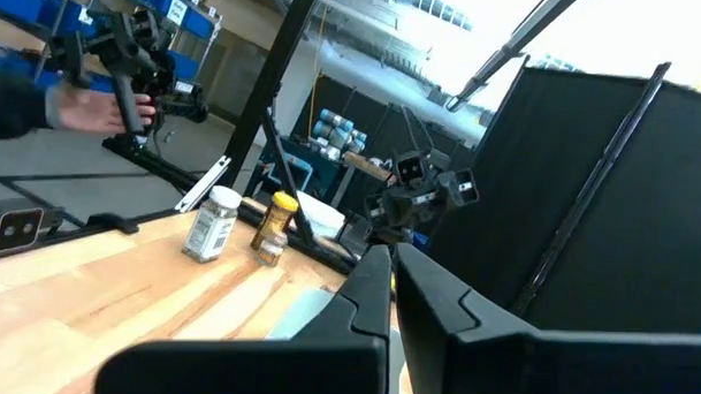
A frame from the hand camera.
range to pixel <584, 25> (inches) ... 123.8
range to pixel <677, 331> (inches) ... 48.8
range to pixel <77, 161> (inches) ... 111.2
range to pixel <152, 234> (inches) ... 21.5
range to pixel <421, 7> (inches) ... 153.7
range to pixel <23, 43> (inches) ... 113.5
